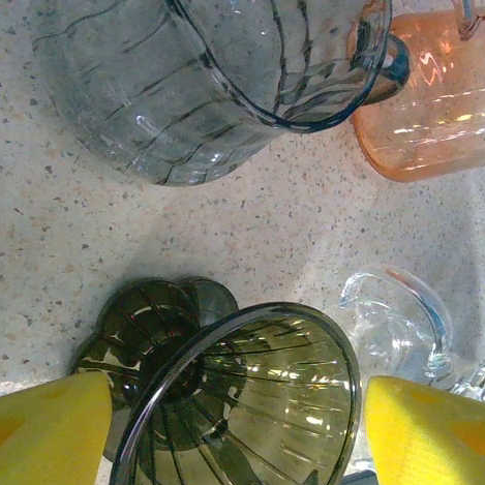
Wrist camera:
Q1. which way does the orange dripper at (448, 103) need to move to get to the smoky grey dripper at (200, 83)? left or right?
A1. left

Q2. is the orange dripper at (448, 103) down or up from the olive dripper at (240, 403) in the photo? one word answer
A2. up

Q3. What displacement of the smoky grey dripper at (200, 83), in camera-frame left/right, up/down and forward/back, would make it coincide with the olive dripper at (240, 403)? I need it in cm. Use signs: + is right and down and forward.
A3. +1.3, +11.8, +9.1

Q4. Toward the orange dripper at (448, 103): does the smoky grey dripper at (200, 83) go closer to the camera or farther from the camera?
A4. farther

